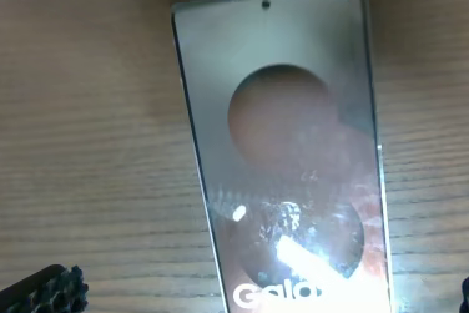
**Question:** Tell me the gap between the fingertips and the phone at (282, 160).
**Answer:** 2.8 in

